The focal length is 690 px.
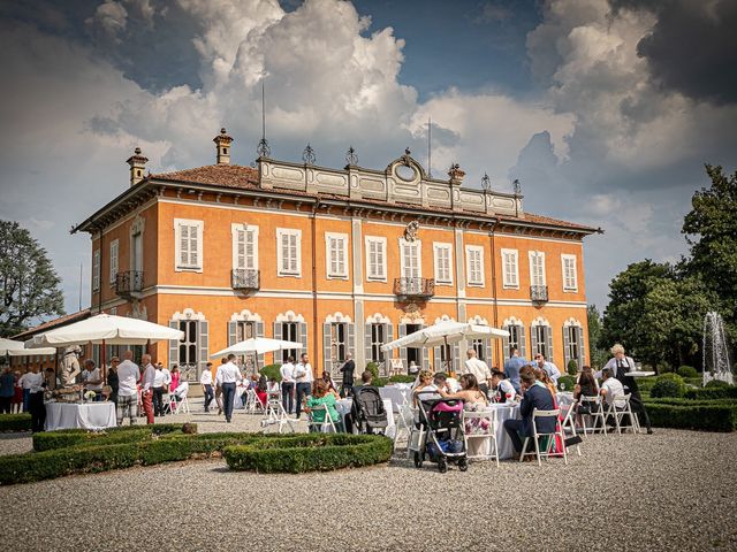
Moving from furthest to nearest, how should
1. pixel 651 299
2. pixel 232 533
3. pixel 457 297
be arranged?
pixel 651 299, pixel 457 297, pixel 232 533

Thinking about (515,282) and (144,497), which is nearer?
(144,497)

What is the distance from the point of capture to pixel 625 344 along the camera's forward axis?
41219 millimetres

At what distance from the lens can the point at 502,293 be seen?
32250 mm

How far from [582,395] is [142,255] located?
18013mm

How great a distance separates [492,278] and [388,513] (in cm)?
2608

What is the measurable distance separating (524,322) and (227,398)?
19032mm

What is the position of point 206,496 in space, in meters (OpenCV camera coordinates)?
(-1.82, 2.48, 7.79)

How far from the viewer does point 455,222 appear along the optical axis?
102 feet

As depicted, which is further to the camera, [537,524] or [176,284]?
[176,284]

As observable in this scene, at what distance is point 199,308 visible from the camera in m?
24.8

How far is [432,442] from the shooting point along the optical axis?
9.50 m

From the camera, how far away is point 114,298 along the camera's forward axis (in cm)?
2798

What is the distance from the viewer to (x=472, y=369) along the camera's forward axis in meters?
14.7

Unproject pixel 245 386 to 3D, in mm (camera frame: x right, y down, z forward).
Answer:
(-4015, 3638, 22688)

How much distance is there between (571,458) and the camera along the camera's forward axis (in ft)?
33.2

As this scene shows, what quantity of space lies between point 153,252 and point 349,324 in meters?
8.15

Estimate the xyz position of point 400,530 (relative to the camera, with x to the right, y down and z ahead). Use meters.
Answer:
(0.27, 2.20, 5.98)

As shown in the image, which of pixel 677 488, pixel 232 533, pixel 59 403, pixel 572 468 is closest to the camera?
pixel 232 533

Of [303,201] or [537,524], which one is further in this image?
[303,201]

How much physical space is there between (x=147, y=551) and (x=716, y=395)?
1596 centimetres

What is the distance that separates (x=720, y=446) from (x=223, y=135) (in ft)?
83.3

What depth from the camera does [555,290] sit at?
34.2 meters
